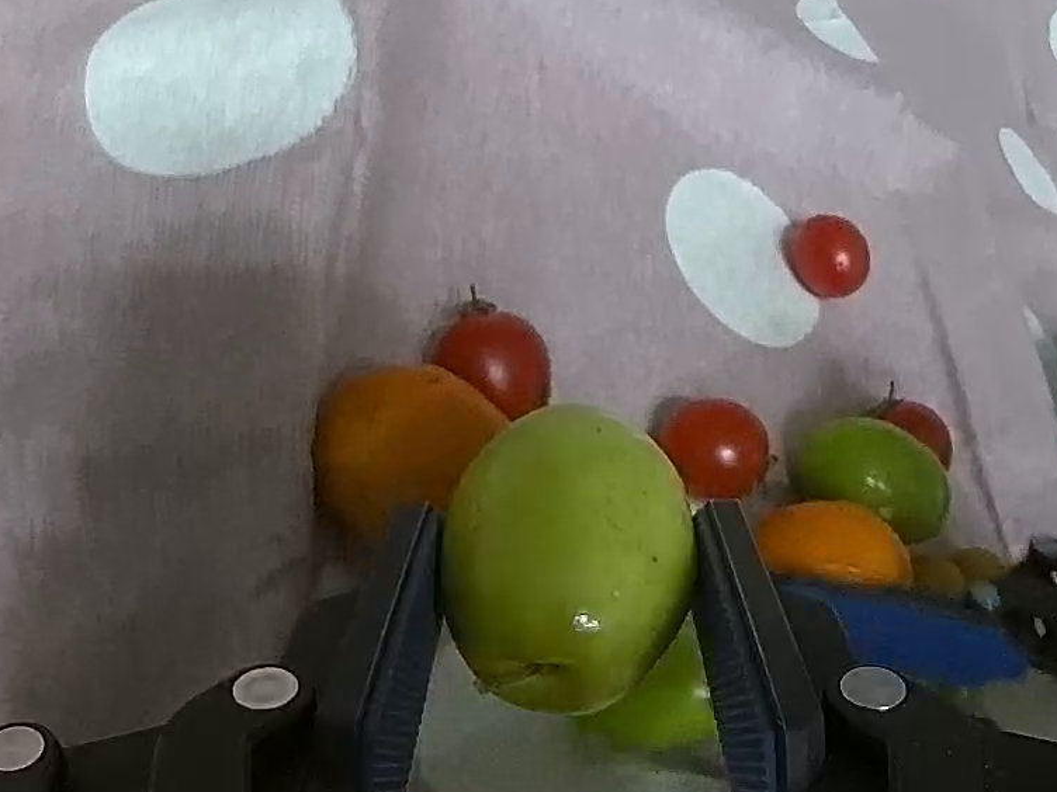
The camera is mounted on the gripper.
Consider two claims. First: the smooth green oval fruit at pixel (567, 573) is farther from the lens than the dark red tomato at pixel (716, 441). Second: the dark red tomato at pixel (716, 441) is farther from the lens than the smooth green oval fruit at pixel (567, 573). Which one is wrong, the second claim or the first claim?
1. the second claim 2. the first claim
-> 2
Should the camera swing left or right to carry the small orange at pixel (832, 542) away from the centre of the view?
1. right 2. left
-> 2
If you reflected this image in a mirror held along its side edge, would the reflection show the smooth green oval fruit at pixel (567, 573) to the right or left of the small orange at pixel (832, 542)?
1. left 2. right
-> 2
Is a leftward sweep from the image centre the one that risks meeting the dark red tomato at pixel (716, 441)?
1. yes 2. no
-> 2
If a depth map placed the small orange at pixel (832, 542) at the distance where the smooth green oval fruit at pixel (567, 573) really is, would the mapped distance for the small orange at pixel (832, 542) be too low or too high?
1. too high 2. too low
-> 2
